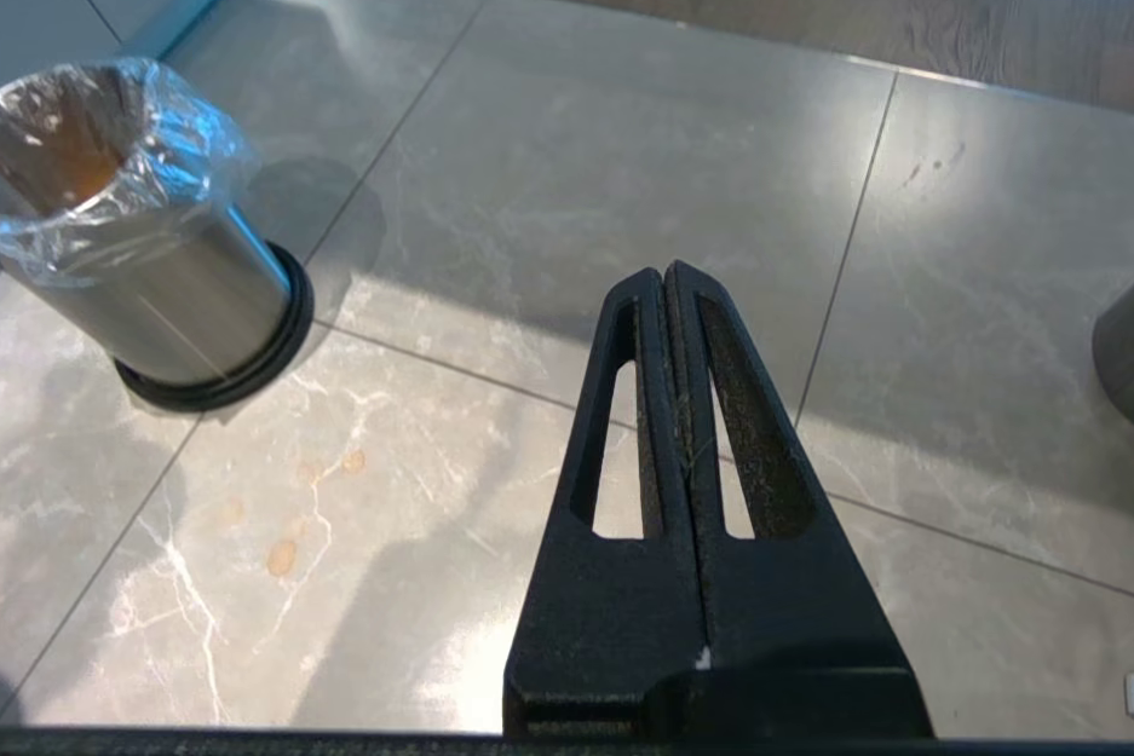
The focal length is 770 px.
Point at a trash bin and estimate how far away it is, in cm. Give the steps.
Pixel: (91, 165)
Opposite edges: (69, 319), (210, 105)
Apparent span = sqrt((210 - 69)^2 + (319 - 105)^2) = 256 px
Physical span: about 22.6 cm
Distance from the camera = focal length * physical span / apparent span = 770 * 22.6 / 256 = 68.0 cm
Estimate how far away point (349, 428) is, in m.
0.81
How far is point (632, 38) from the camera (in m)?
1.06
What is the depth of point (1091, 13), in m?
1.03
